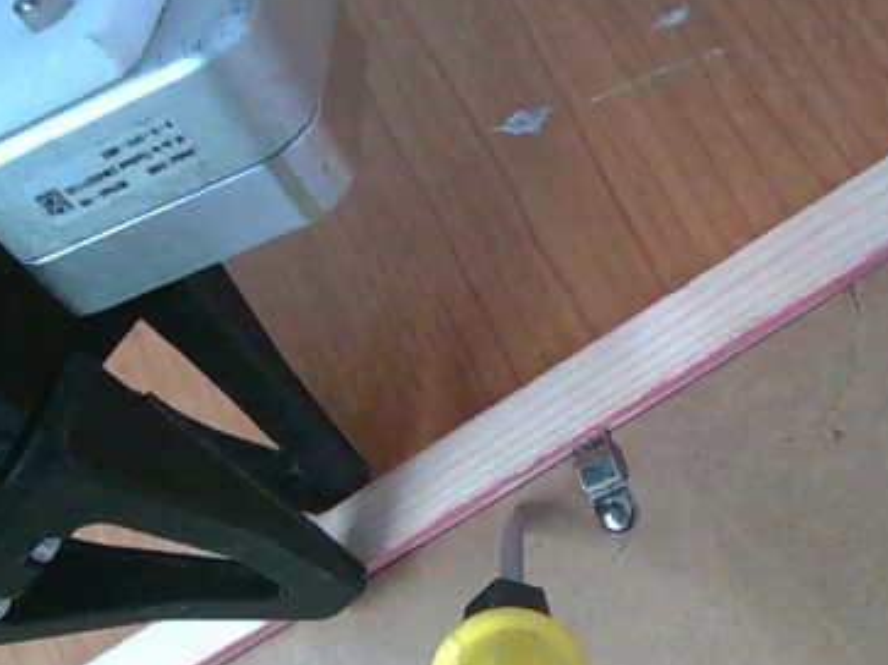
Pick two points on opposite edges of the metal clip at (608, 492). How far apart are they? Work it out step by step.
Real span: about 1.8 cm
Edges: (591, 441), (621, 531)
Apparent span = sqrt((621 - 591)^2 + (531 - 441)^2) = 95 px
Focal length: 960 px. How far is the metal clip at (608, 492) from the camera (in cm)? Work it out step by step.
Depth = focal length * real span / apparent span = 960 * 1.8 / 95 = 18.2 cm
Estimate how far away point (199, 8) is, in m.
0.10
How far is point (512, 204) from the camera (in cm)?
21.1
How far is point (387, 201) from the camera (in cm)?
22.5
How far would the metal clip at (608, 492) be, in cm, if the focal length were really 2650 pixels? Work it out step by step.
Depth = focal length * real span / apparent span = 2650 * 1.8 / 95 = 50.2 cm
